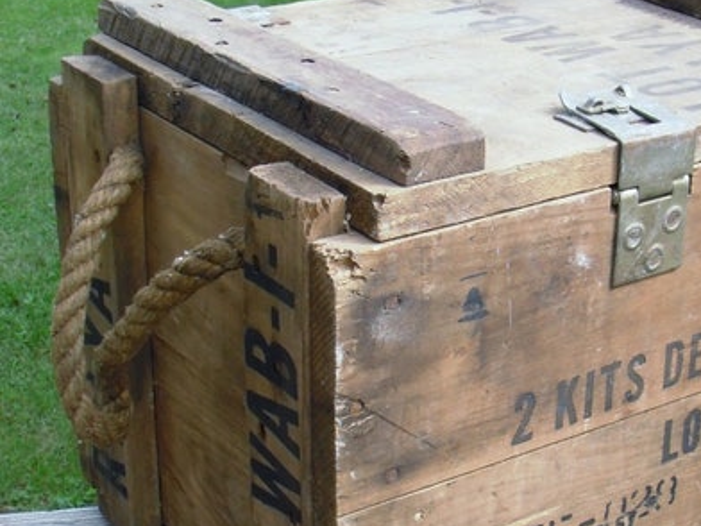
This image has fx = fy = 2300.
- How far is it from the wooden crate at x=510, y=303 over to the knotted rope at x=135, y=319?
- 22 cm
- What width must the gripper clear to close on the latch clasp at x=641, y=178?
- 5 cm
